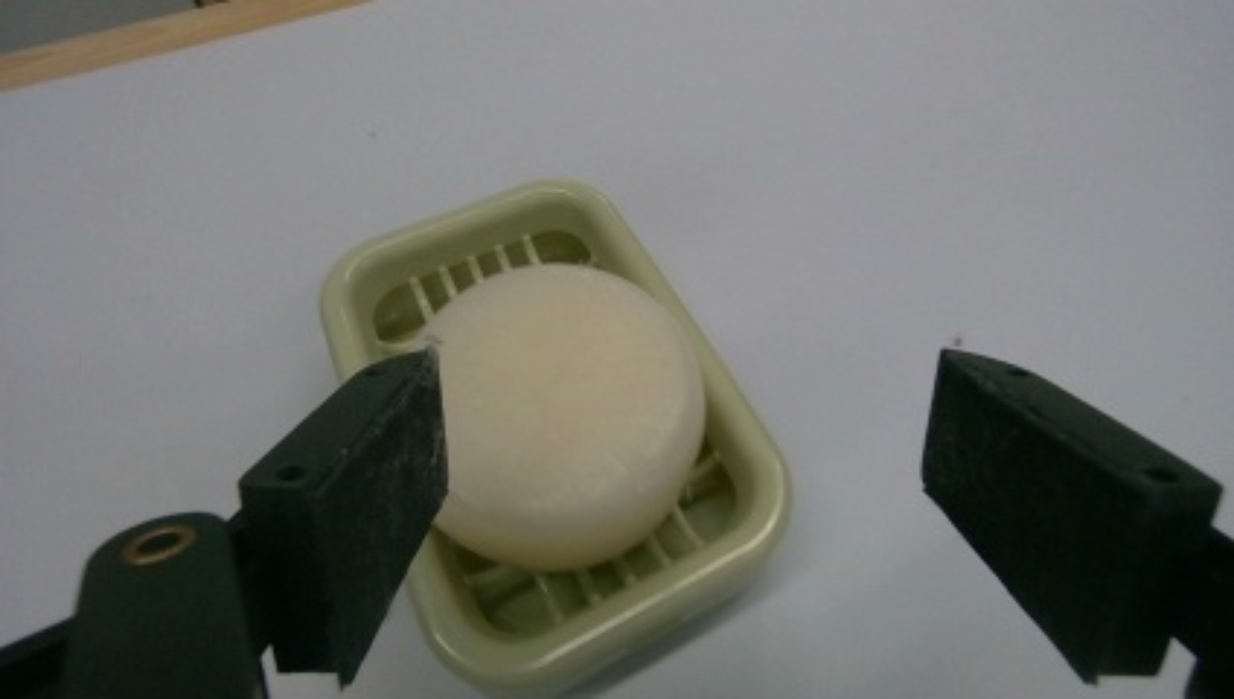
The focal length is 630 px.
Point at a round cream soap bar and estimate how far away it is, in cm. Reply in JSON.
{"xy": [560, 406], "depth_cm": 13.2}
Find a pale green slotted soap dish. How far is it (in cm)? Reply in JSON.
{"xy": [758, 482], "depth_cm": 14.1}
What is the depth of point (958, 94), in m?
0.26
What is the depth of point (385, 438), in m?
0.08
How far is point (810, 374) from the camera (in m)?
0.19
